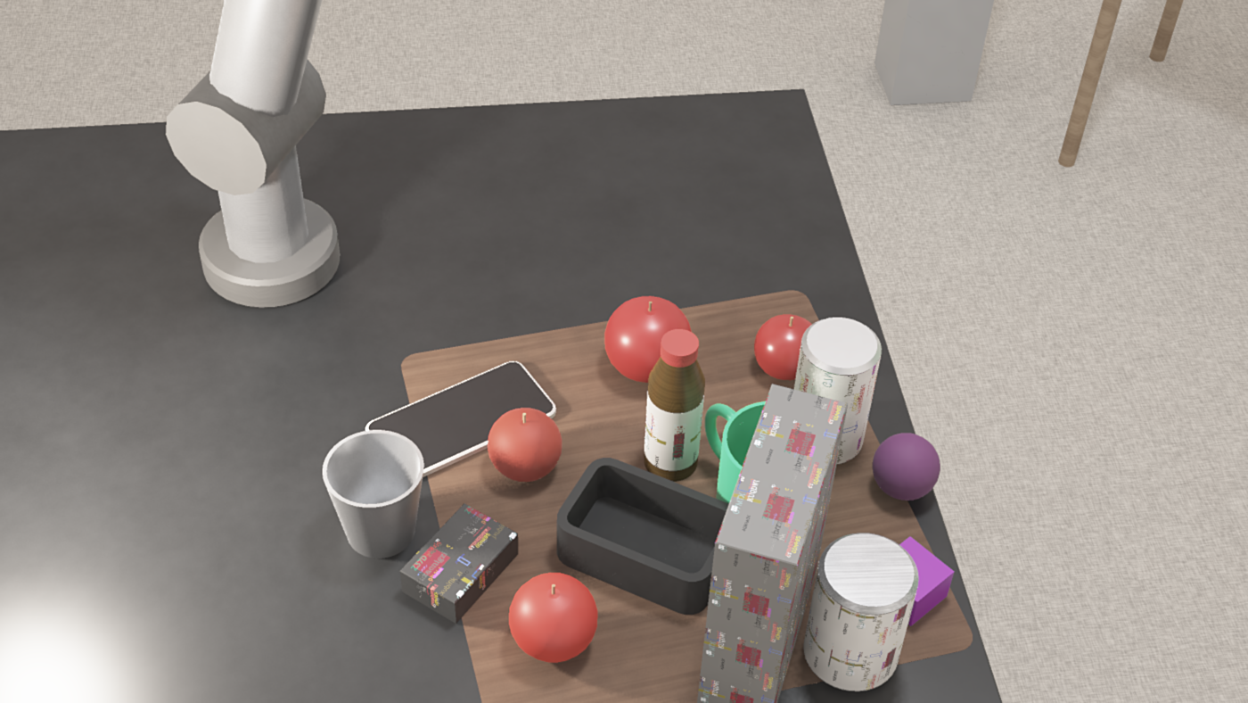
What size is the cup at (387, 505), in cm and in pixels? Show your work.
Real size ≈ 10.0 cm
Opposite edges: (358, 433), (405, 548)
Size in pixels = √((405 − 358)² + (548 − 433)²) = 124 px
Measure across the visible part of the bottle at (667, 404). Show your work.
Real size ≈ 4.5 cm
Opposite edges: (647, 403), (703, 407)
Size in pixels = √((703 − 647)² + (407 − 403)²) = 56 px
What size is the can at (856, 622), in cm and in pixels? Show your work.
Real size ≈ 12.4 cm
Opposite edges: (840, 687), (878, 535)
Size in pixels = √((878 − 840)² + (687 − 535)²) = 157 px
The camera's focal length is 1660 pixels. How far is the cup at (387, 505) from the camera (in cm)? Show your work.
Depth = focal length × real size / size in pixels = 1660 × 10.0 / 124 = 133.9 cm
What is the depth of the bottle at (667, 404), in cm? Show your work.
Depth = focal length × real size / size in pixels = 1660 × 4.5 / 56 = 133.4 cm
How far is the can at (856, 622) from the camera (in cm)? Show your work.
Depth = focal length × real size / size in pixels = 1660 × 12.4 / 157 = 131.1 cm
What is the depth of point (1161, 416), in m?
2.433
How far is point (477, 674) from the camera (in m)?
1.282
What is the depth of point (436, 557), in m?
1.322
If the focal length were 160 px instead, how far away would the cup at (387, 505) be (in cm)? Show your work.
Depth = focal length × real size / size in pixels = 160 × 10.0 / 124 = 12.9 cm
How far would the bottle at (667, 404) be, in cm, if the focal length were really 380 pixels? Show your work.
Depth = focal length × real size / size in pixels = 380 × 4.5 / 56 = 30.5 cm
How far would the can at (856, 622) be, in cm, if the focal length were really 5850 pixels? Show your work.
Depth = focal length × real size / size in pixels = 5850 × 12.4 / 157 = 462.0 cm
